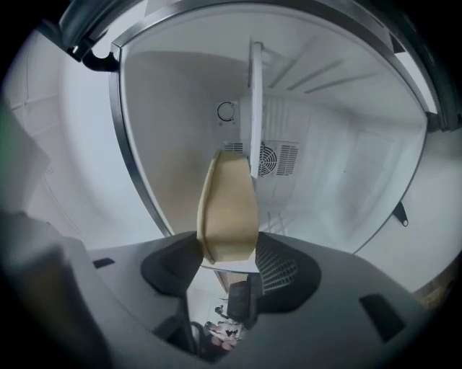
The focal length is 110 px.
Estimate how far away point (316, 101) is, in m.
0.183
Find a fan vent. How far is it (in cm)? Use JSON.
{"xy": [274, 158], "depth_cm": 28.3}
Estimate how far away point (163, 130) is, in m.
0.117
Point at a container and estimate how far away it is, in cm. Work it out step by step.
Location: (227, 210)
Edges: (198, 207), (257, 207)
Span in the image = 257 - 198 = 59 px
True span ≈ 5.2 cm
Depth = focal length * true span / span in the image = 110 * 5.2 / 59 = 9.7 cm
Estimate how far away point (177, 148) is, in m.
0.151
